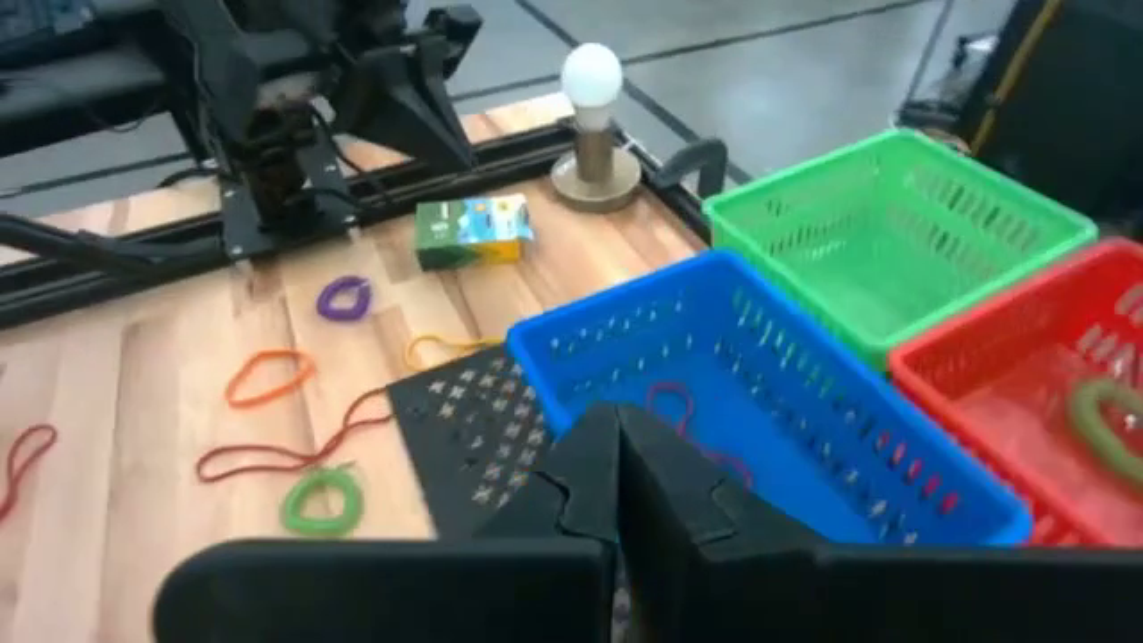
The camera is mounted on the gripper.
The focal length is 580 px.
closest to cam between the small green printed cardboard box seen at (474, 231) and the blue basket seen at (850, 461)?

the blue basket

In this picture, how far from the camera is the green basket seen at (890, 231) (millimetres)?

approximately 351mm

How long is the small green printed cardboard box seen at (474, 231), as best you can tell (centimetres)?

approximately 10.9cm

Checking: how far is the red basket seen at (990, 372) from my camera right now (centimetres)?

approximately 26.9cm

